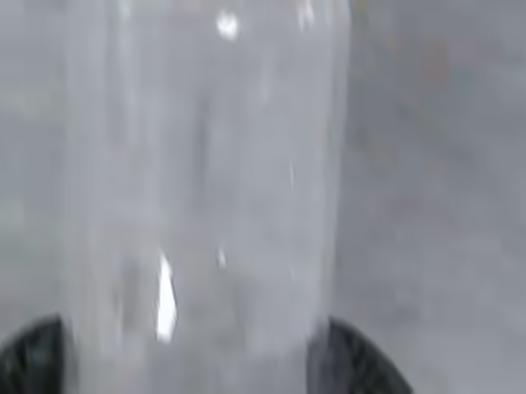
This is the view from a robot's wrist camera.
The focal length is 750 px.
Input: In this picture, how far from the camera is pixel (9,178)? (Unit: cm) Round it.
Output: 23
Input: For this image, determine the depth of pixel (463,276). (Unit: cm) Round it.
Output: 27
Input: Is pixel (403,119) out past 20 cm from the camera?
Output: Yep.
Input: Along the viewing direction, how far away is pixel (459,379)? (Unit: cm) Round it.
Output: 28
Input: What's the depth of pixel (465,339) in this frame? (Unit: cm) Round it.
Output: 28
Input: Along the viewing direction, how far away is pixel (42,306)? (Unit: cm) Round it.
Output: 24
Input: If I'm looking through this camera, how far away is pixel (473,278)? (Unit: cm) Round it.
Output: 28
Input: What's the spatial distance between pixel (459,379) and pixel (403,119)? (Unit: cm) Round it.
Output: 10
